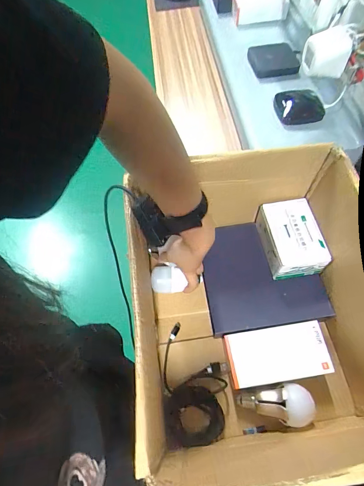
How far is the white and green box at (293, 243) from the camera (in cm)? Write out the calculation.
Edge pixels: (281, 201), (305, 275)
Physical span ≈ 13.7 cm
Span in the image = √((305 − 281)² + (275 − 201)²) = 78 px
Focal length ≈ 300 px
Distance = focal length × physical span / span in the image = 300 × 13.7 / 78 = 52.7 cm
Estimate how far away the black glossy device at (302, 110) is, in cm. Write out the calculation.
Edge pixels: (273, 108), (324, 108)
Physical span ≈ 12.1 cm
Span in the image = 324 − 273 = 51 px
Distance = focal length × physical span / span in the image = 300 × 12.1 / 51 = 71.2 cm
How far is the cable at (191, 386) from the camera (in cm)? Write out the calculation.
Edge pixels: (178, 323), (178, 448)
Physical span ≈ 20.3 cm
Span in the image = 448 − 323 = 125 px
Distance = focal length × physical span / span in the image = 300 × 20.3 / 125 = 48.7 cm
